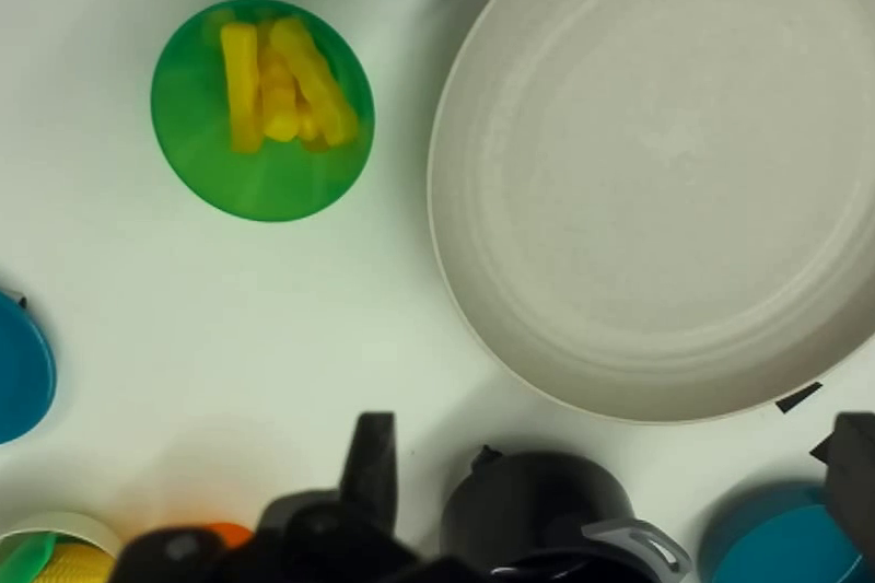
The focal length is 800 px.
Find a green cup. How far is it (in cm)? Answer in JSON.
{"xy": [221, 165], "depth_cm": 30.7}
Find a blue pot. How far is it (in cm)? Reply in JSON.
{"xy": [801, 552], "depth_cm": 47.2}
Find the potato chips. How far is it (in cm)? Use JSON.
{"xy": [280, 82], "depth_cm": 31.0}
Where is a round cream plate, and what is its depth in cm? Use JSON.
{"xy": [689, 160], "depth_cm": 38.0}
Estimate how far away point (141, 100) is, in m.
0.35
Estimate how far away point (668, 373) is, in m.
0.41
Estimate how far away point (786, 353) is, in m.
0.40
